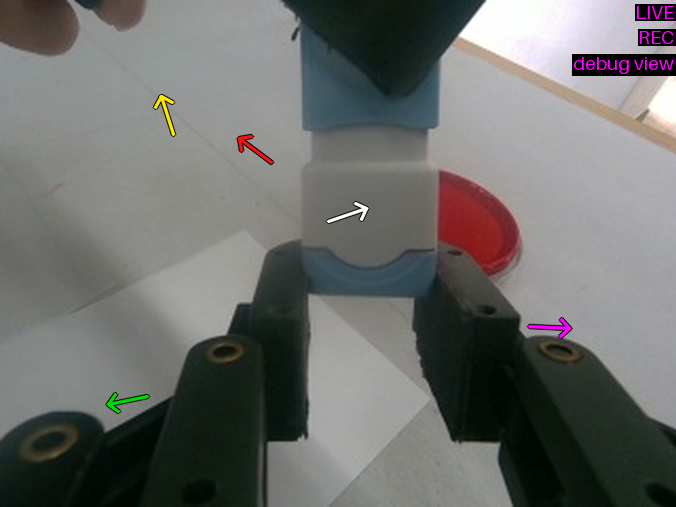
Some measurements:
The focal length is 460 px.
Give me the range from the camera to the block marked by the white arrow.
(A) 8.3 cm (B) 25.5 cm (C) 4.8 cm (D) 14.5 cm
A
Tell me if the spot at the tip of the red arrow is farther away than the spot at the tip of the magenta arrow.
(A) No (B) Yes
B
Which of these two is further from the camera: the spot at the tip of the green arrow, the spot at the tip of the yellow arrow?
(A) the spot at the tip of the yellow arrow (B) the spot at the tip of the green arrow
A
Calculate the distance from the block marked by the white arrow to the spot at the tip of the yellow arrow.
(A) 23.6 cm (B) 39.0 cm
A
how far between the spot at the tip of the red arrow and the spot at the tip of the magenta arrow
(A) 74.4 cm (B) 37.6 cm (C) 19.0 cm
C
